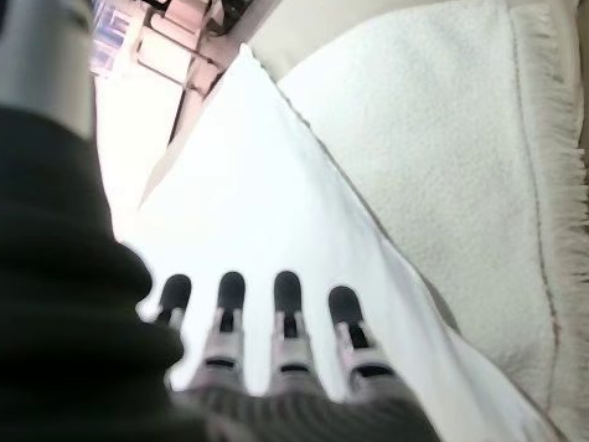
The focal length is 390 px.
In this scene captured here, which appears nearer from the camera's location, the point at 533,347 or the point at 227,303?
the point at 227,303

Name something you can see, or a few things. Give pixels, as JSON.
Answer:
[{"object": "duvet", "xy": [265, 184]}]

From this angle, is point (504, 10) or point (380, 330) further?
point (504, 10)

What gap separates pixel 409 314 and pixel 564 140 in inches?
12.26

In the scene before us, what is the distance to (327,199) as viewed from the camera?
0.560m

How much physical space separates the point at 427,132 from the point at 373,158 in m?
0.075

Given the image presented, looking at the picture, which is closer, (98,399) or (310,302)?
(98,399)

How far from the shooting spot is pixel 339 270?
0.501 metres

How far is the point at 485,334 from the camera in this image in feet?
1.537

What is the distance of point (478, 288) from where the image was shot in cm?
49.4

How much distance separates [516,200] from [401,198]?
0.126 meters

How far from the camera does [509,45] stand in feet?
1.998

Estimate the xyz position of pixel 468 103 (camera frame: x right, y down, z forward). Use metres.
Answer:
(0.231, -0.160, 0.588)

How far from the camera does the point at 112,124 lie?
3.583 meters

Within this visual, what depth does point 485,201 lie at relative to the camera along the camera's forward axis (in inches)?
21.07

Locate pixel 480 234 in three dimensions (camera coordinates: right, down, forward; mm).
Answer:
(220, 16, 522)

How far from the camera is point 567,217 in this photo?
0.525 m

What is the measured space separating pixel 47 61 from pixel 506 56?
661mm
